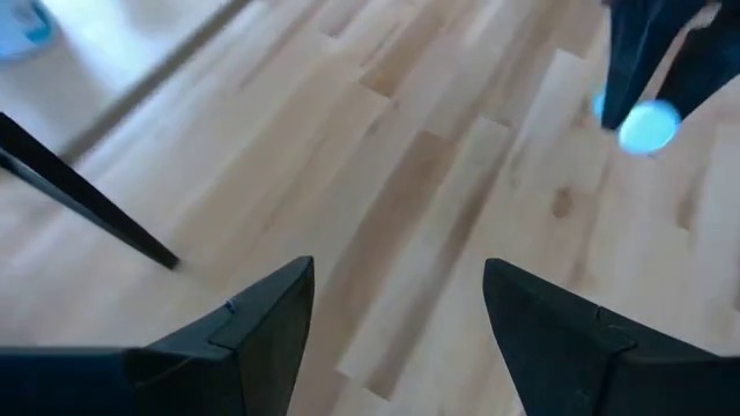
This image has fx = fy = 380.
**In the hand cam, gripper up or down to aim squarely at the small white bottle seen at [27, 21]?**
up

**Tell me if the small white bottle seen at [27, 21] is further right than the fingers.**
Nope.

**Along the tool's pointing axis, how far past the tip is the small white bottle seen at [27, 21], in cm? Leave out the unit.**
10.7

